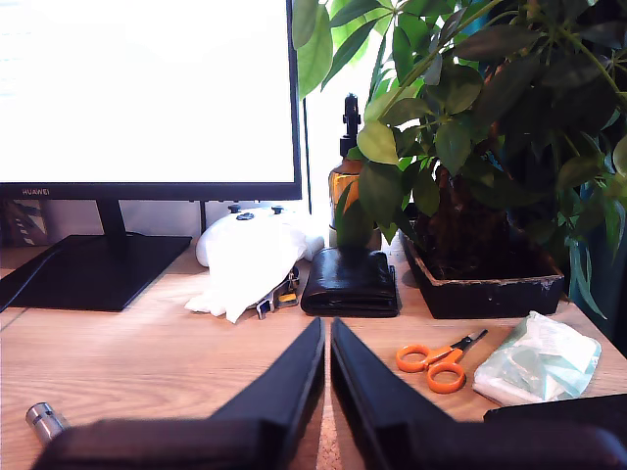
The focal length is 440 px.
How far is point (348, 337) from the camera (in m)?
0.115
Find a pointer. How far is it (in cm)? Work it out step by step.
Pixel: (44, 421)
Edges: (33, 429), (55, 414)
Apparent span = sqrt((55 - 33)^2 + (429 - 414)^2) = 27 px
Actual span ≈ 1.8 cm
Depth = focal length * actual span / apparent span = 440 * 1.8 / 27 = 29.3 cm
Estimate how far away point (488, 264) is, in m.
0.449
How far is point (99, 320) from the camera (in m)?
0.451
